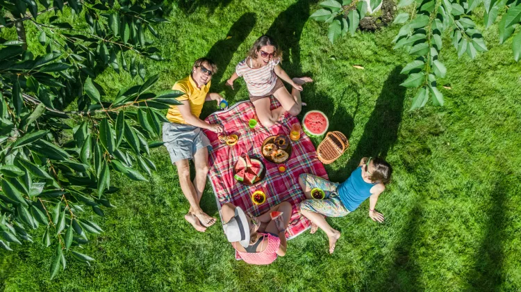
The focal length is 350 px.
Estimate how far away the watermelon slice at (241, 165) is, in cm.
553.1
